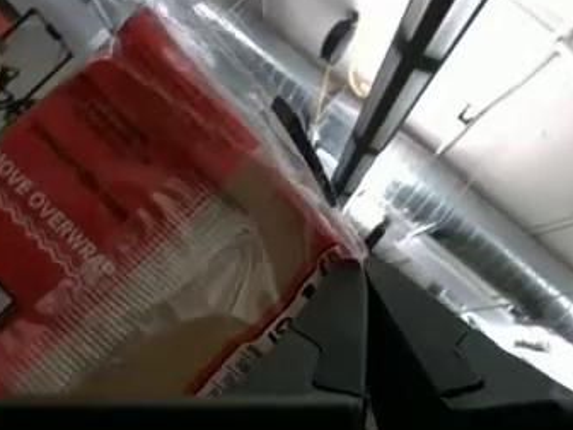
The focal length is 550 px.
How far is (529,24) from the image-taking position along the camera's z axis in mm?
2470

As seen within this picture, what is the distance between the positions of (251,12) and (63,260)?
175.23 inches

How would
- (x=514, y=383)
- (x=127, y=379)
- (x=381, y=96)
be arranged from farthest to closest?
1. (x=381, y=96)
2. (x=127, y=379)
3. (x=514, y=383)

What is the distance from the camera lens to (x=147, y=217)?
12.0 cm

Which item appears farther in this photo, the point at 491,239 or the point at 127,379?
the point at 491,239

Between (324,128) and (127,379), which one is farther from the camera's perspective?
(324,128)

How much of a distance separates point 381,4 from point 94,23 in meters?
3.048

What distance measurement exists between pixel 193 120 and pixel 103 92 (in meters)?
0.022

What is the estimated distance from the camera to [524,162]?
3.310 meters

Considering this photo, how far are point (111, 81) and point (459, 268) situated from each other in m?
4.384

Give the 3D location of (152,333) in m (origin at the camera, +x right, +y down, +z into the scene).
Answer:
(-0.027, 0.024, 0.115)

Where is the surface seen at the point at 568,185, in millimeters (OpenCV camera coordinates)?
(1678, -177, 3200)

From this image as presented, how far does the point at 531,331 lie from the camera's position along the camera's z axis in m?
4.049

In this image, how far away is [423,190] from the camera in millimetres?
3788

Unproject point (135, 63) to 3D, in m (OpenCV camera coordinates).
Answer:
(-0.034, -0.034, 0.124)

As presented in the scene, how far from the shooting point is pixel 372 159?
3.243 metres

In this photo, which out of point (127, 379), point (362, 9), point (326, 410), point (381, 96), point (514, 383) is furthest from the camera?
point (362, 9)

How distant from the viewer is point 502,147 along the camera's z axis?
333.1cm

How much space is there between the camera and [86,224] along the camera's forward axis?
12.0 centimetres

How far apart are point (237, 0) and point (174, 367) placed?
4489mm

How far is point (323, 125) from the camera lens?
415.6 cm

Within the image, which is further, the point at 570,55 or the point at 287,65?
the point at 287,65

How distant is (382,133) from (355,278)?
2766mm
